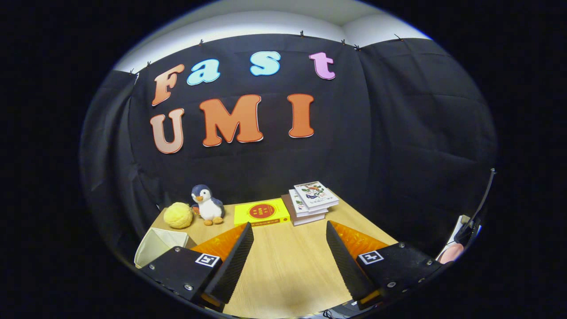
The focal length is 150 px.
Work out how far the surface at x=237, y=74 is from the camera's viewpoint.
667 mm
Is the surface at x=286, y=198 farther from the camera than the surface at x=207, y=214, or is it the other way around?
the surface at x=286, y=198
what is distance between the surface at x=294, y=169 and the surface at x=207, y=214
587 mm
